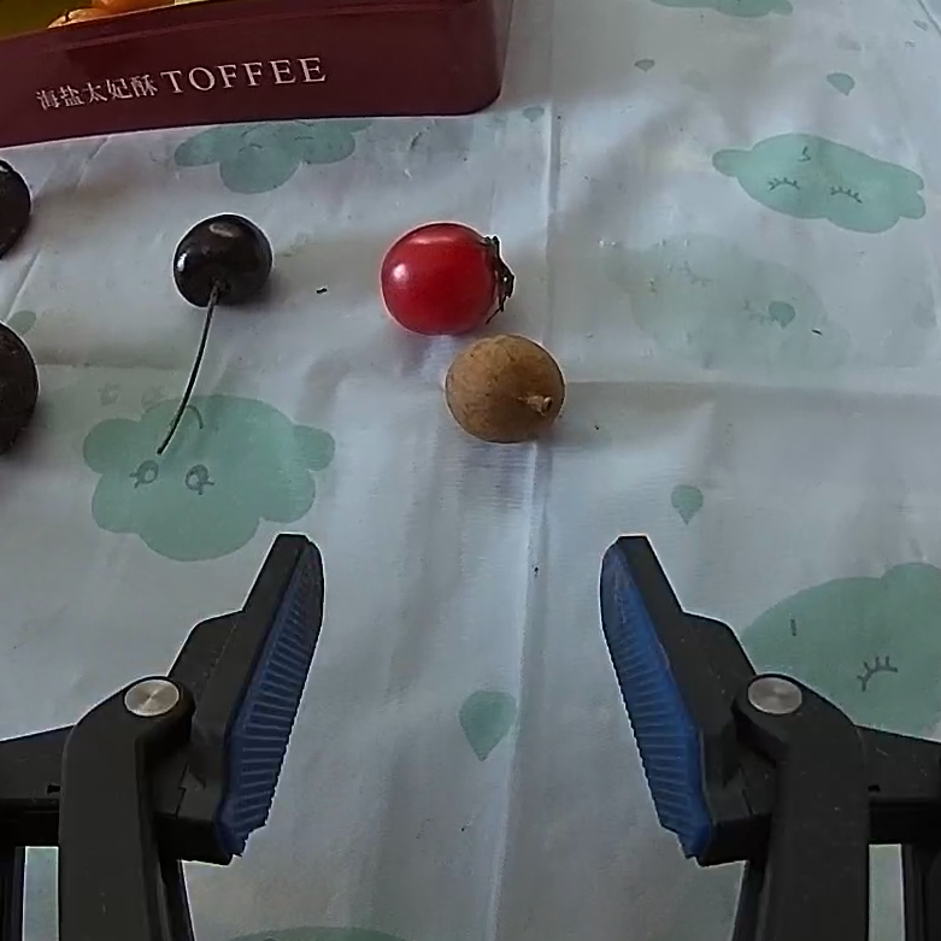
quick one: does the brown longan move right or left to get to the red TOFFEE tin at pixel (234, 83)? Left.
which way does the dark cherry need to move to get to the small red tomato at pixel (436, 276)? left or right? Right.
is a 1 cm opening between the fingers too small for the brown longan? Reply YES or NO. YES.
Which direction in the image, down or up, should the dark cherry be moved toward the red TOFFEE tin at pixel (234, 83)? Up.
Which is it for the brown longan to reach the red TOFFEE tin at pixel (234, 83): farther from the camera, or closer to it? Farther.
To put the red TOFFEE tin at pixel (234, 83) at the small red tomato at pixel (436, 276), which way in the frame must it move? Answer with up or down. Down.
Looking at the picture, is the brown longan down or up from the red TOFFEE tin at pixel (234, 83)? Just say which. Down.
